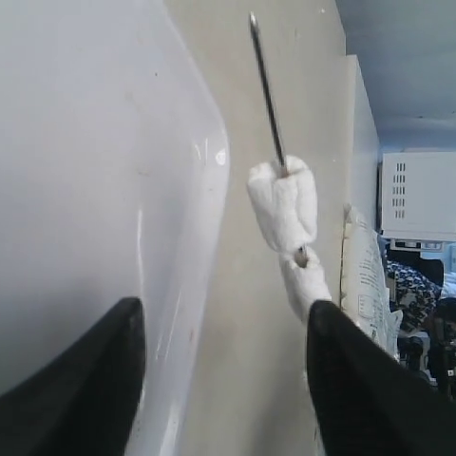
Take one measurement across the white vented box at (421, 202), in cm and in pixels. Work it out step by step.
True span ≈ 29.0 cm
Endpoints: (421, 152), (421, 240)
Span in pixels = 240 - 152 = 88 px
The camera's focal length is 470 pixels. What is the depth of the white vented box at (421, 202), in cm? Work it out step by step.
Depth = focal length · true span / span in pixels = 470 · 29.0 / 88 = 154.9 cm
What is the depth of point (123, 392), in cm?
9.9
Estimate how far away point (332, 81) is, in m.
0.76
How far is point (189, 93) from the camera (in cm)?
25.9
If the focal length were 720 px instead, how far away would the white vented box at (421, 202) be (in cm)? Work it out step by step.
Depth = focal length · true span / span in pixels = 720 · 29.0 / 88 = 237.3 cm
